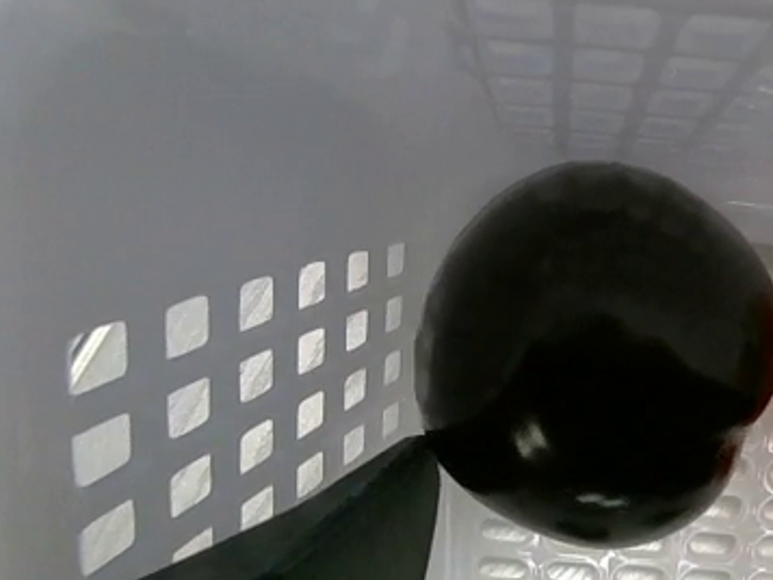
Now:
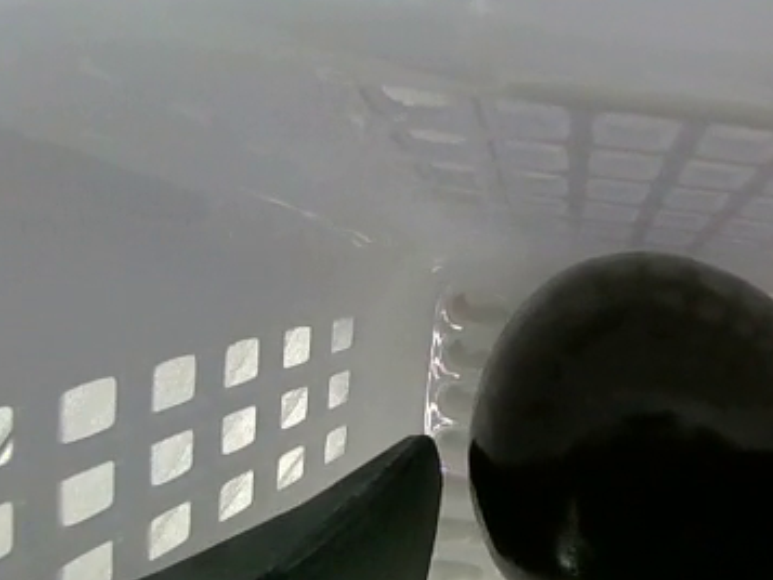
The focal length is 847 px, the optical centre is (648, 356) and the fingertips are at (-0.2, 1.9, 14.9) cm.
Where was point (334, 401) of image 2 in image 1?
[390, 325]
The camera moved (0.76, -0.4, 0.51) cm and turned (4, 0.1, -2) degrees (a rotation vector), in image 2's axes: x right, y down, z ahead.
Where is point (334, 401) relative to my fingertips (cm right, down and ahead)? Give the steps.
Match in image 1: (390, 325)
Lens distortion: small
Without the rotation = (390, 325) rotated by (-4, -0.1, 2) degrees = (389, 375)
Disparity in x = 389 - 334 = 55 px
Pixels from centre = 389 - 648 = -259 px
Depth = (focal length · move right - pixels from centre · move ahead) / disparity = (847 · 0.76 - (-259) · 0.51) / 55 = (643.72 - (-132.09)) / 55 = 775.81 / 55 = 14.1 cm
Right of the camera = (x - centre x) · depth / focal length = (334 - 648) · 14.1 / 847 = -5.2 cm
Down from the camera = (y - centre y) · depth / focal length = (401 - 356) · 14.1 / 847 = 0.7 cm
Offset = (right, down, depth) - fingertips = (-5.2, 0.7, 14.1) - (-0.2, 1.9, 14.9) = (-5.0, -1.2, -0.8) cm
Between the fingers? no
